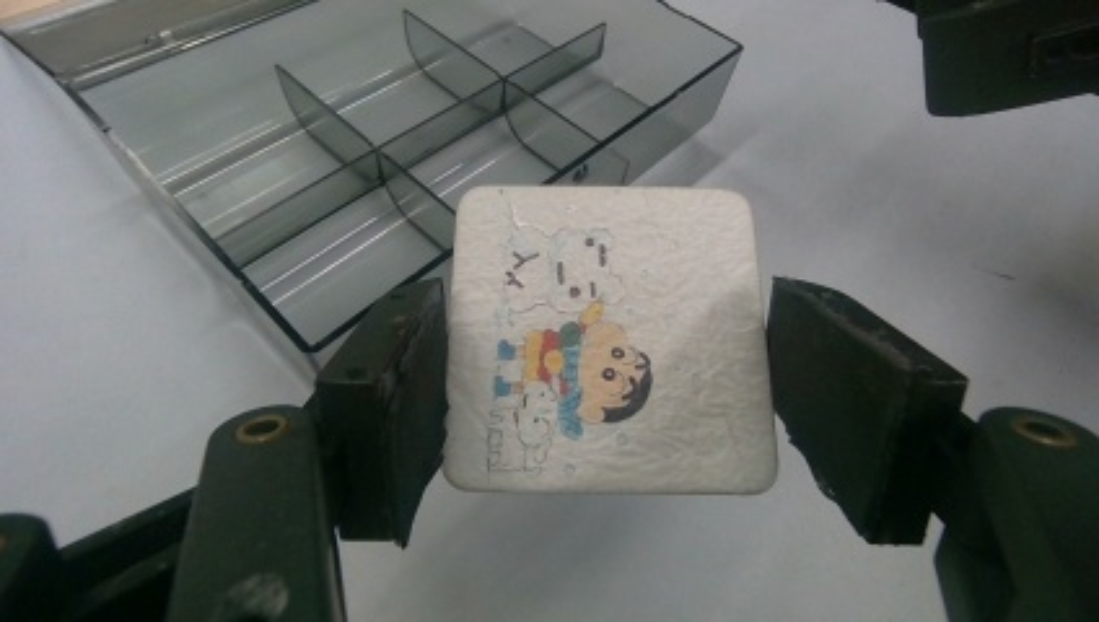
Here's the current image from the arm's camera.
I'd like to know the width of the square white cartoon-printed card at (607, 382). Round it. Probably around 5 centimetres.
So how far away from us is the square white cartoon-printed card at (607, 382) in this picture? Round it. I'd estimate 9 centimetres.
